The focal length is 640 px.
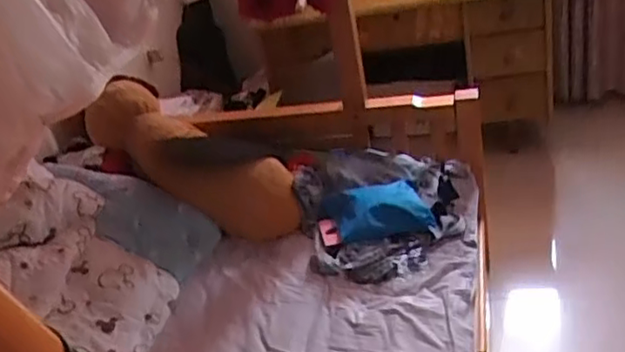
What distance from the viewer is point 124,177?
80.75 inches

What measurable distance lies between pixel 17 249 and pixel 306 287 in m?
0.775

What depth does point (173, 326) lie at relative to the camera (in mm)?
1691

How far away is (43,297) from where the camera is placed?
163.6 centimetres

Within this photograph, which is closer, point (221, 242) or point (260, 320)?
point (260, 320)

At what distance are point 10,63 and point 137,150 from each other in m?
1.731

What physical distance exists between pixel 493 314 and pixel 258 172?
3.696 feet

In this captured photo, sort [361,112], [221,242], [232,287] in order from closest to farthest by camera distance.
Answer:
[232,287] → [221,242] → [361,112]

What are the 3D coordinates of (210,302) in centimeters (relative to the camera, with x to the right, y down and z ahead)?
(-27.4, 33.9, 170.9)

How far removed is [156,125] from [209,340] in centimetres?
80.2

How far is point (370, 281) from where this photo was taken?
66.89 inches

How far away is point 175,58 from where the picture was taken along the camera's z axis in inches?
113.36

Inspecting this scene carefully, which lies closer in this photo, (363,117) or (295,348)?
(295,348)

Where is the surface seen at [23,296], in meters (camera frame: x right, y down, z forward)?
(-0.729, 0.304, 1.612)

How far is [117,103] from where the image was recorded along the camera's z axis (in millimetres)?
2101

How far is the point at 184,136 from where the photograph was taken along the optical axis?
2098mm

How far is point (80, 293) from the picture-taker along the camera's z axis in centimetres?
168.2

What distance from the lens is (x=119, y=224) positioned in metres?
1.849

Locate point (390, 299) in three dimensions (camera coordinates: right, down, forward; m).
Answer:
(0.200, 0.315, 1.635)

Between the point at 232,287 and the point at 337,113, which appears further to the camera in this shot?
the point at 337,113

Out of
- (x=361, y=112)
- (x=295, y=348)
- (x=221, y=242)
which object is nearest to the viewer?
(x=295, y=348)

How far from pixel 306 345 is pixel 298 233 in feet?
1.525

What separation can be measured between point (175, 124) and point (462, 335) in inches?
45.46
